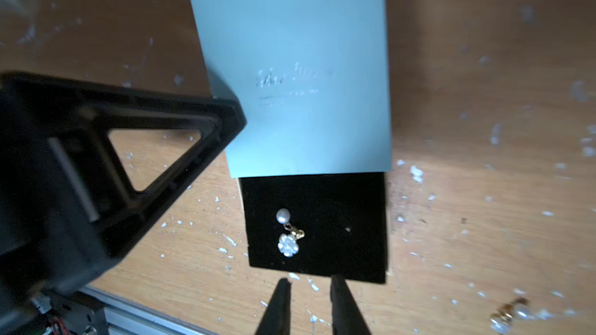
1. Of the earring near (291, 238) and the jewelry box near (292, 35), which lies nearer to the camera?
The jewelry box.
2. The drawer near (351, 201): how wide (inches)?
I'd say 2.3 in.
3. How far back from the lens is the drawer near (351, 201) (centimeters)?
It's roughly 12.8 cm from the lens.
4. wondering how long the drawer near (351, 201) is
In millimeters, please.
83 mm or so.
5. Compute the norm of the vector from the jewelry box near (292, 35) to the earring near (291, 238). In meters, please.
Just about 0.103 m.
